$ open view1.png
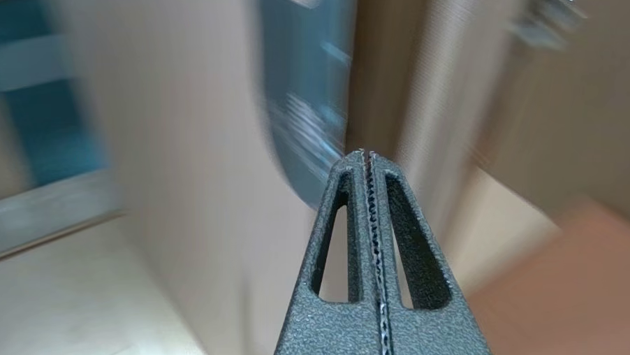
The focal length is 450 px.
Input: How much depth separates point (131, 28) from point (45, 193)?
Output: 86.7 cm
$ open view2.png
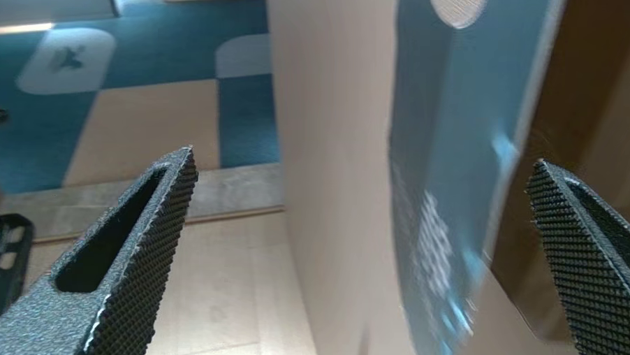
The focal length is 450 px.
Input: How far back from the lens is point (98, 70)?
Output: 221.4 cm
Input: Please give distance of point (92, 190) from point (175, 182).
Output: 161.0 cm
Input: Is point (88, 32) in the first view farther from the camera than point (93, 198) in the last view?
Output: No
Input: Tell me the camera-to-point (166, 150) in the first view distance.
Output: 66.7 cm
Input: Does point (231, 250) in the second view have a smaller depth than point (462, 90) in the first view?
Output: No
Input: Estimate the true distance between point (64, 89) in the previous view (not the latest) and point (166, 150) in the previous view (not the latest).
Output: 150.8 cm
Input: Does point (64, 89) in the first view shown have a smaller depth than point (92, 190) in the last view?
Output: No
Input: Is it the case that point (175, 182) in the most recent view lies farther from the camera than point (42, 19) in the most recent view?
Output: No
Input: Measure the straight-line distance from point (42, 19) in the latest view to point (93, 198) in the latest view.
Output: 165.0 cm
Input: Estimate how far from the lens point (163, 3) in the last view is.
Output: 285.4 cm
